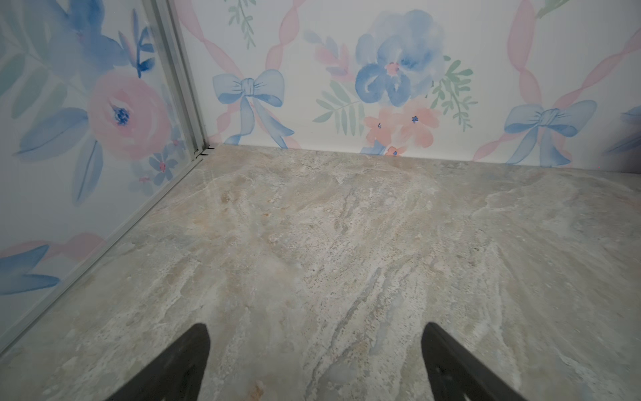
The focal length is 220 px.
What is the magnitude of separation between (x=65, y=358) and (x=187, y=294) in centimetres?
8.1

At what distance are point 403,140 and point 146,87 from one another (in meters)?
0.476

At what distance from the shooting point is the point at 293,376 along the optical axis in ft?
0.523

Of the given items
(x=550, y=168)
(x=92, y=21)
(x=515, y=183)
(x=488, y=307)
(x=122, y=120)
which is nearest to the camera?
(x=488, y=307)

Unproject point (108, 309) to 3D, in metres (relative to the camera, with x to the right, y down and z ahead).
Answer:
(-0.175, 0.083, 0.188)

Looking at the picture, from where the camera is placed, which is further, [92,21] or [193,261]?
[92,21]

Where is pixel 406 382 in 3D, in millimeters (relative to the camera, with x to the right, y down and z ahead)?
(64, 119, 159)

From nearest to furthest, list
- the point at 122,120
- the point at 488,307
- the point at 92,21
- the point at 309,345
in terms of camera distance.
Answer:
the point at 309,345 < the point at 488,307 < the point at 92,21 < the point at 122,120

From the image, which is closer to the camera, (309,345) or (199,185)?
(309,345)

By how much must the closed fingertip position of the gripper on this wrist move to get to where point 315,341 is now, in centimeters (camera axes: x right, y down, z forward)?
(-0.1, 5.2, 8.3)

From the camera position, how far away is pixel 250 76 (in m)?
0.425

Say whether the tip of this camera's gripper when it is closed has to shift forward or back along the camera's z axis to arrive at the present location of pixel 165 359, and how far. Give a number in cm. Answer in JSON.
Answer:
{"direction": "back", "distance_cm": 2.4}

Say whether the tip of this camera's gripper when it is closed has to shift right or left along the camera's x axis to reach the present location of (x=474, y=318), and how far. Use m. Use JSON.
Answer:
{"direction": "right", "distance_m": 0.140}

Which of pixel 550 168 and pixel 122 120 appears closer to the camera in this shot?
pixel 122 120

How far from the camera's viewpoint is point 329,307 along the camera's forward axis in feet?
0.657

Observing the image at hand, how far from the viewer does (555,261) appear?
0.824ft

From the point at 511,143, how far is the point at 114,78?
27.23 inches

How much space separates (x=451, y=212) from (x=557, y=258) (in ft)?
0.373

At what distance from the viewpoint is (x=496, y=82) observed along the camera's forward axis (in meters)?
0.396

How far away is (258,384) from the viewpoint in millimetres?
155

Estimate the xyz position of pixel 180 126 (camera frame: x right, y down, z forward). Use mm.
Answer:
(-276, -146, 453)

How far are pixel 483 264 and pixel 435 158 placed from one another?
287 mm

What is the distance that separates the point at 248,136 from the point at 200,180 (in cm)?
17.4

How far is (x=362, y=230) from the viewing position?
0.280 meters

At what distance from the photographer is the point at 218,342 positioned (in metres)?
0.173

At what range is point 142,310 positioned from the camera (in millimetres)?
189

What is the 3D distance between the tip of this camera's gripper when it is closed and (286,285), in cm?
12.5
